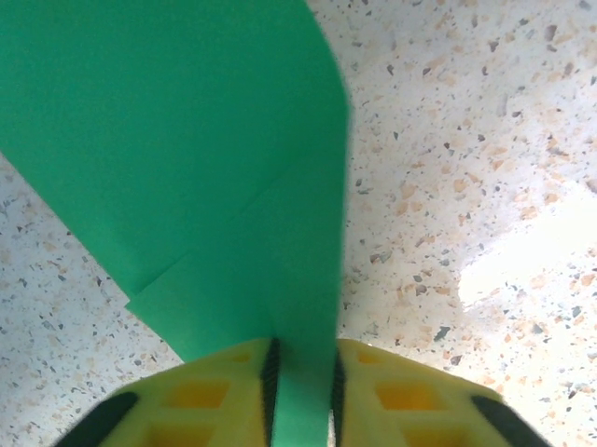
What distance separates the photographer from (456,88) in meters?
0.093

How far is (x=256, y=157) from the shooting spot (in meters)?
0.099

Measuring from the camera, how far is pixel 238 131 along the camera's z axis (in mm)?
99

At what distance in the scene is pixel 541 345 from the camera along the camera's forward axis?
10.0cm

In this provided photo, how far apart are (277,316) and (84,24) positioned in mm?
98

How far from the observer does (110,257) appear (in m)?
0.119

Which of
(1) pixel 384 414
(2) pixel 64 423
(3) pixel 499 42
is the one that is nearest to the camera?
(1) pixel 384 414

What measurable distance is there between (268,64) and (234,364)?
7.2 cm

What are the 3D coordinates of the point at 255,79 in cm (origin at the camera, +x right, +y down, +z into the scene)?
(-1.1, -3.7, 9.5)

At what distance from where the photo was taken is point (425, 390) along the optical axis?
0.216 ft

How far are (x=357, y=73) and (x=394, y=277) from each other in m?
0.058

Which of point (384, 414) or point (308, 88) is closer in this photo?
point (384, 414)

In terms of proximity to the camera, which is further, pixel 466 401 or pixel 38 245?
pixel 38 245

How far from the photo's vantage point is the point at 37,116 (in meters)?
0.110

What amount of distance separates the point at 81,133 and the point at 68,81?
1.5 cm

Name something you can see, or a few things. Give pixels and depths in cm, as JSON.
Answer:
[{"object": "paper", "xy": [187, 140], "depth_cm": 10.2}]

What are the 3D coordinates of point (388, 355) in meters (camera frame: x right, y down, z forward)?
(0.019, 0.028, 0.077)

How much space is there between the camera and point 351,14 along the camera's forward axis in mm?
94
